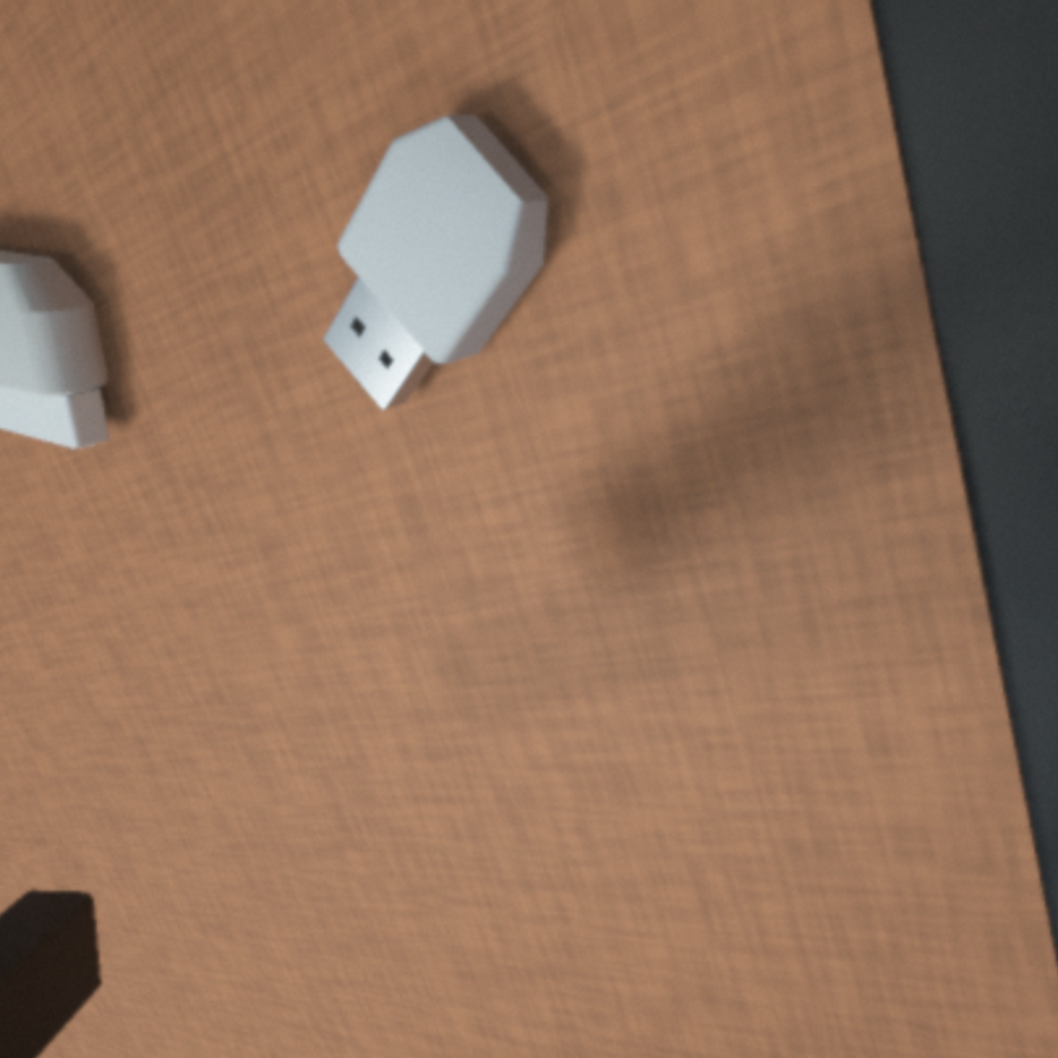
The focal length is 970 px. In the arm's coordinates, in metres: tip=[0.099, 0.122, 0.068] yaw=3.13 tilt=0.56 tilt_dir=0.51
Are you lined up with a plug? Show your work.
Plug: pixel (434, 254)
Spot straight below the gripper: (712, 787)
Error right in the image ≈ -0.035 m
Error up in the image ≈ 0.064 m
Image right, in the arm's axes = (cos(yaw), sin(yaw)) = (cos(3.13), sin(3.13)) = (-1.000, 0.012)
Image up, in the arm's axes = (-sin(yaw), cos(yaw)) = (-0.012, -1.000)
Move = error right × image right + error up × image up = -0.035 × (-1.000, 0.012) + 0.064 × (-0.012, -1.000) = (0.034, -0.064) m
Target = tip + move = (0.099, 0.122) + (0.034, -0.064) = (0.133, 0.058) m
Distance to move = √(0.034² + (-0.064)²) = 0.072 m
Lined up (within 0.02 m)? 0.072 ≥ 0.02, so no
